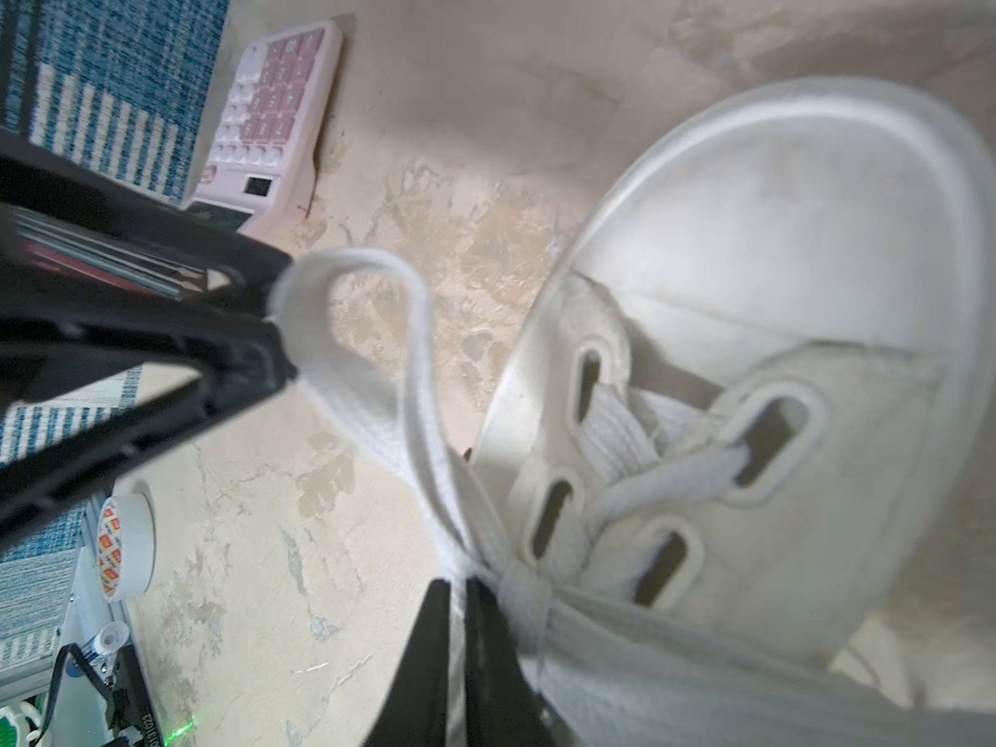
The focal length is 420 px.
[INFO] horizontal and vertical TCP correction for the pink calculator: left by 12.4cm / up by 6.1cm
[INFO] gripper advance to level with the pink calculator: 21.6cm
